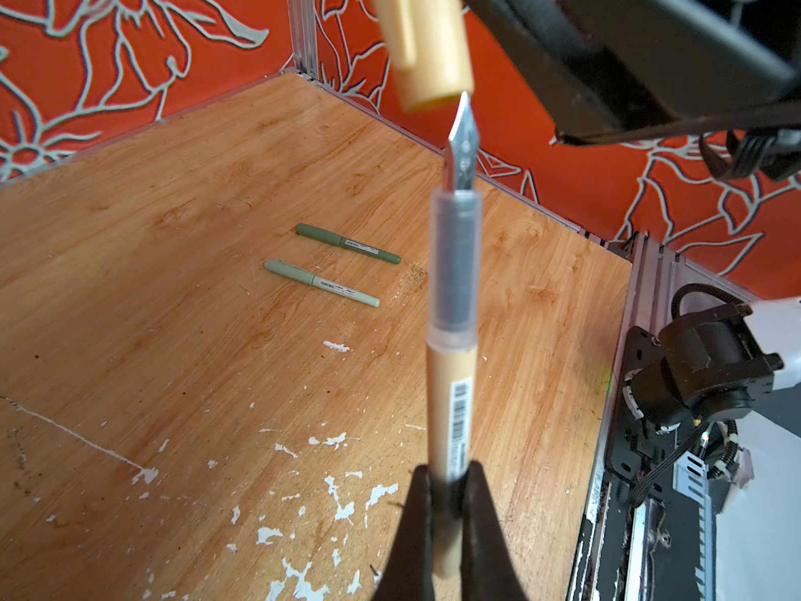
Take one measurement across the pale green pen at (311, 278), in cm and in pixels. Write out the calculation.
True size: about 14.0 cm
Edge pixels: (265, 262), (379, 303)
Apparent size = sqrt((379 - 265)^2 + (303 - 262)^2) = 121 px
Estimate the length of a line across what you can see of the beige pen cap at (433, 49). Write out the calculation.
True size: about 1.3 cm
Edge pixels: (390, 56), (467, 44)
Apparent size = sqrt((467 - 390)^2 + (56 - 44)^2) = 78 px
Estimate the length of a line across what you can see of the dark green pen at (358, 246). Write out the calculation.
True size: about 14.0 cm
Edge pixels: (296, 227), (400, 259)
Apparent size = sqrt((400 - 296)^2 + (259 - 227)^2) = 109 px
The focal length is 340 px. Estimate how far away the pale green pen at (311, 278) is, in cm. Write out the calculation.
Distance = focal length * true size / apparent size = 340 * 14.0 / 121 = 39.3 cm
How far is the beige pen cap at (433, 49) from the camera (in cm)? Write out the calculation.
Distance = focal length * true size / apparent size = 340 * 1.3 / 78 = 5.7 cm
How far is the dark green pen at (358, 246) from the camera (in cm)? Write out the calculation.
Distance = focal length * true size / apparent size = 340 * 14.0 / 109 = 43.7 cm
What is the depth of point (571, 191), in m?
0.622
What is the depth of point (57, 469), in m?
0.262
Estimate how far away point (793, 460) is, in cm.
41.1
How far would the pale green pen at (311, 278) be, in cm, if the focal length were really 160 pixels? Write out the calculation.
Distance = focal length * true size / apparent size = 160 * 14.0 / 121 = 18.5 cm
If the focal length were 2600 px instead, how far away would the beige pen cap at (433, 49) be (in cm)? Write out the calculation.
Distance = focal length * true size / apparent size = 2600 * 1.3 / 78 = 43.3 cm
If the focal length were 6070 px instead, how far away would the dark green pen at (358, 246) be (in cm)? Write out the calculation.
Distance = focal length * true size / apparent size = 6070 * 14.0 / 109 = 779.6 cm
